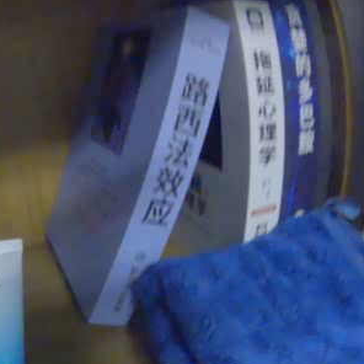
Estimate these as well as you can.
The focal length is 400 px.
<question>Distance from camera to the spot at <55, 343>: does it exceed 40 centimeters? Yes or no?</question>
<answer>no</answer>
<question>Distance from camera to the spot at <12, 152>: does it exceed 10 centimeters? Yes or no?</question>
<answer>yes</answer>
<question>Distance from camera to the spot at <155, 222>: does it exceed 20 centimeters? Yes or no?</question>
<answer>yes</answer>
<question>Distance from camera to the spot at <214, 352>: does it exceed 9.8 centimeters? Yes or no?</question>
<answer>yes</answer>
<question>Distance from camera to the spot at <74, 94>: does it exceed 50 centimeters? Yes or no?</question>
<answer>no</answer>
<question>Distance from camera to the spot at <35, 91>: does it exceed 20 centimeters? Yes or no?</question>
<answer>yes</answer>
